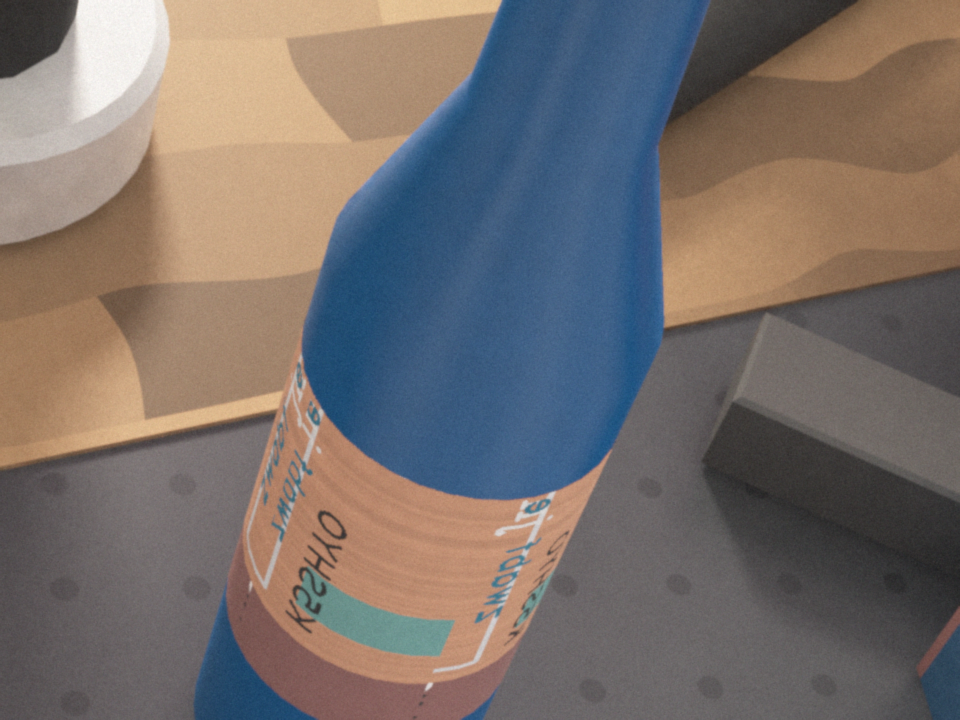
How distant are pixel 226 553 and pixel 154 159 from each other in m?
0.126

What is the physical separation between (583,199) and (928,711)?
22.7 centimetres

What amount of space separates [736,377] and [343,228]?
0.697ft

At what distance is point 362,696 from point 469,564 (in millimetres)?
45

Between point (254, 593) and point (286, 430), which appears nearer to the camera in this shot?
point (286, 430)

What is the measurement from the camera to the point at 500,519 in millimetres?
386

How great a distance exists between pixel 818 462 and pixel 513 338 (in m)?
0.206

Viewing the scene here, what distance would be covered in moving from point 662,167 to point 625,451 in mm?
109

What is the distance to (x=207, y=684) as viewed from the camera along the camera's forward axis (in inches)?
18.15

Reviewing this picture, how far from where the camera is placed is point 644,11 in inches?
12.74

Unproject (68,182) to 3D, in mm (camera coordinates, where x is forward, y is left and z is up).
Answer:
(538, 99, 43)

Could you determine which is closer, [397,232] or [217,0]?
[397,232]

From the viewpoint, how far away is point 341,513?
0.393m

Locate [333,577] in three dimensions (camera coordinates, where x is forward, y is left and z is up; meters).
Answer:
(0.404, 0.027, -0.039)

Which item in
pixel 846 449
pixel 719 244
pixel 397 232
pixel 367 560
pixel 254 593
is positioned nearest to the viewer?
pixel 397 232

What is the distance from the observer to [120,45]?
55.4 centimetres

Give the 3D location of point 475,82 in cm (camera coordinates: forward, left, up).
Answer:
(34.9, 0.1, 4.3)

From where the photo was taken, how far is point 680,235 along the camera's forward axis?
0.615 metres

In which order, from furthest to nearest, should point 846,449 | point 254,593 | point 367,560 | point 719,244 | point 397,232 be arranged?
point 719,244 > point 846,449 > point 254,593 > point 367,560 > point 397,232

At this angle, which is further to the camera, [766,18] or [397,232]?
[766,18]

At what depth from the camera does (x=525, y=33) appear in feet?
1.094

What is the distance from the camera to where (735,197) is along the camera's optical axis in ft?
2.073

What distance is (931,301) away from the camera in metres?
0.626
